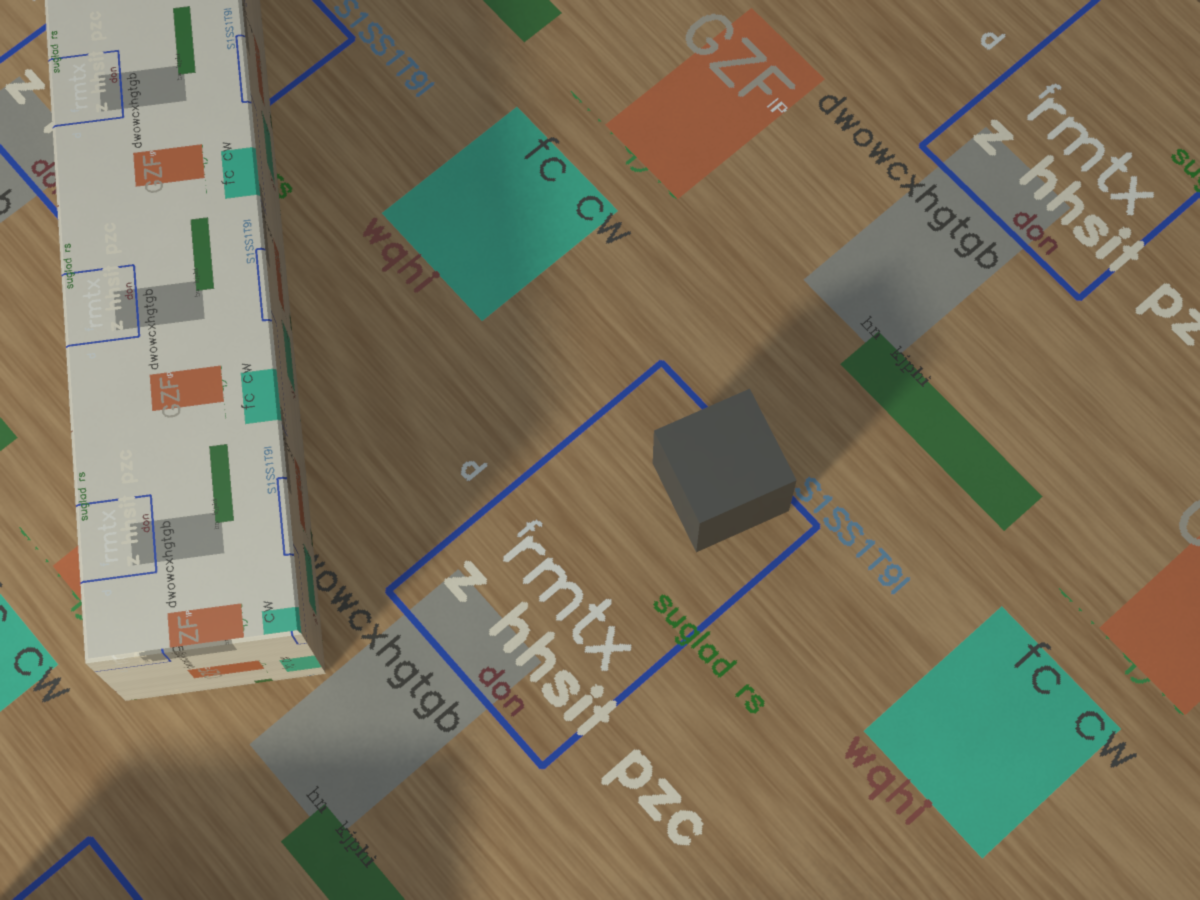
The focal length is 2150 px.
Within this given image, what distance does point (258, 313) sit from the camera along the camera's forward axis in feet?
1.631

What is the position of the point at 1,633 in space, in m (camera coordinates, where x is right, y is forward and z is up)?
(-0.144, 0.517, -0.044)

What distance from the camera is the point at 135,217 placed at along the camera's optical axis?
1.658 ft

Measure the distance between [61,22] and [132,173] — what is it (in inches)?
1.78

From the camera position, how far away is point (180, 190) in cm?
50.7

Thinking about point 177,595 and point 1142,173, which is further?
point 1142,173

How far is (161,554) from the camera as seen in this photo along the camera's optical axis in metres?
0.479

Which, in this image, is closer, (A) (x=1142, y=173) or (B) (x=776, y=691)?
(B) (x=776, y=691)

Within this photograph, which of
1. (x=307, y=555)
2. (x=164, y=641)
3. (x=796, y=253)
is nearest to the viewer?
(x=164, y=641)

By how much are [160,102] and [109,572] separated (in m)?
0.117

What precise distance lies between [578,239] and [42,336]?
0.138 m

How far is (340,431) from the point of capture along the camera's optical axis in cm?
53.2

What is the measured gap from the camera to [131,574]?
18.81 inches

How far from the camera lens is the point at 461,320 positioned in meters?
0.541

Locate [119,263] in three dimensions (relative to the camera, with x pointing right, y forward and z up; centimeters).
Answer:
(-11.2, 50.2, 4.4)

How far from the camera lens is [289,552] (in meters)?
0.479

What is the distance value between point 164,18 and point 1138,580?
0.273 m
